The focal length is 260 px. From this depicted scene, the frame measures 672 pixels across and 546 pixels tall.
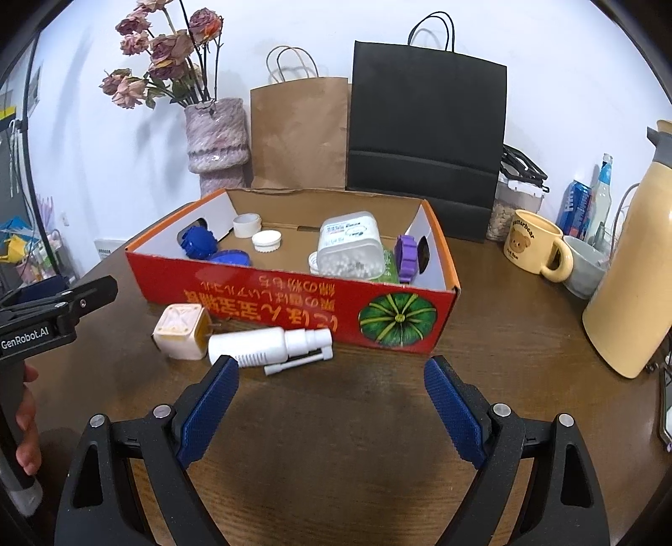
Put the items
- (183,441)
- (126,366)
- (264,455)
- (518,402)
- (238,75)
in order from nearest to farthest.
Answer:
(183,441), (264,455), (518,402), (126,366), (238,75)

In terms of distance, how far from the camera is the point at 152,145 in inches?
20.49

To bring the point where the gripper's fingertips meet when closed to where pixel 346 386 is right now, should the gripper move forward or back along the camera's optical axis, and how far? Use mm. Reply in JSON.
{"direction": "forward", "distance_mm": 53}

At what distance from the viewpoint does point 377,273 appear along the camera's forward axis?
0.786 feet

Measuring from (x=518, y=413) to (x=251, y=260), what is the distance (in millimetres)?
339

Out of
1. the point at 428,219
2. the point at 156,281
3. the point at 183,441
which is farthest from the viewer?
the point at 428,219

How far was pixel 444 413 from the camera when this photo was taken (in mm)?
84

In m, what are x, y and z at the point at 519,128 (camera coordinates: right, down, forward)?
(0.378, -0.316, 0.345)

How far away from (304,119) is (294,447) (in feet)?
1.55

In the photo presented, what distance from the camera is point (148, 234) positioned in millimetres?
245

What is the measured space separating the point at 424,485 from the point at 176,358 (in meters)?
0.22

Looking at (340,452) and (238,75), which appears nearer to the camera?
(340,452)

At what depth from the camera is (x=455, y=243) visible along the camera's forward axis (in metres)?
0.39

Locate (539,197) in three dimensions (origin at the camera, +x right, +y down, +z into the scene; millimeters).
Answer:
(356, -151, 319)

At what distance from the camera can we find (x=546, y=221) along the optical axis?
12.82 inches

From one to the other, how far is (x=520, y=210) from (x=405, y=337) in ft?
1.13

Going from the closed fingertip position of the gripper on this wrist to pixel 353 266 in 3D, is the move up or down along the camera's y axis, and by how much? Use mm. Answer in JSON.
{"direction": "up", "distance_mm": 54}

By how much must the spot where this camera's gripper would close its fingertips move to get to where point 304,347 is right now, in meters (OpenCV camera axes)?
(-0.022, 0.010, 0.060)

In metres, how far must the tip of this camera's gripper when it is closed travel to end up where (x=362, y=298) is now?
0.06

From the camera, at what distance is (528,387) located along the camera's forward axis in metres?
0.17

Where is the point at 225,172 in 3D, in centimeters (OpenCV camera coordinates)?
(-21.1, -22.2, 44.7)

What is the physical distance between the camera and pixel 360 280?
0.17 m

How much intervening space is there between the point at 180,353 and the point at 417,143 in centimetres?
41.0

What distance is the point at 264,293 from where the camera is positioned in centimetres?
19.7

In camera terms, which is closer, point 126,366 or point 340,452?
point 340,452

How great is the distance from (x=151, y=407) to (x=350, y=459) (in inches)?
6.10

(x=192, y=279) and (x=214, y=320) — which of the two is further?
(x=214, y=320)
